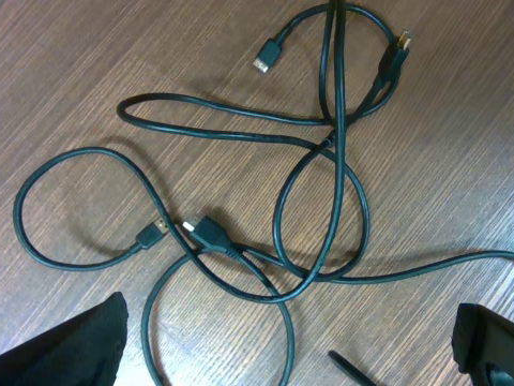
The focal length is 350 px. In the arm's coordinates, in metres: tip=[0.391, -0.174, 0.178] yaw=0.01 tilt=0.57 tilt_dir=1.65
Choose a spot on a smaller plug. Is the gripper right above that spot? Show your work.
Smaller plug: pixel (207, 231)
Where the gripper would land: (306, 268)
Gap right in the picture ≈ -0.079 m
Gap up in the picture ≈ 0.029 m
Picture right, in the arm's axes = (cos(yaw), sin(yaw)) = (cos(0.01), sin(0.01)) = (1.000, 0.010)
Picture up, in the arm's axes = (-sin(yaw), cos(yaw)) = (-0.010, 1.000)
Move = gap right × picture right + gap up × picture up = -0.079 × (1.000, 0.010) + 0.029 × (-0.010, 1.000) = (-0.079, 0.028) m
Goal = tip + move = (0.391, -0.174) + (-0.079, 0.028) = (0.312, -0.146) m
Distance to move = √((-0.079)² + 0.028²) = 0.084 m
Lined up (within 0.02 m)? 0.084 ≥ 0.02, so no
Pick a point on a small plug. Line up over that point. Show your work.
Small plug: pixel (271, 49)
Where the gripper would land: (306, 268)
Gap right in the picture ≈ -0.031 m
Gap up in the picture ≈ 0.185 m
Picture right, in the arm's axes = (cos(yaw), sin(yaw)) = (cos(0.01), sin(0.01)) = (1.000, 0.010)
Picture up, in the arm's axes = (-sin(yaw), cos(yaw)) = (-0.010, 1.000)
Move = gap right × picture right + gap up × picture up = -0.031 × (1.000, 0.010) + 0.185 × (-0.010, 1.000) = (-0.033, 0.185) m
Goal = tip + move = (0.391, -0.174) + (-0.033, 0.185) = (0.358, 0.011) m
Distance to move = √((-0.033)² + 0.185²) = 0.188 m
Already lined up (within 0.02 m)? 0.188 ≥ 0.02, so no
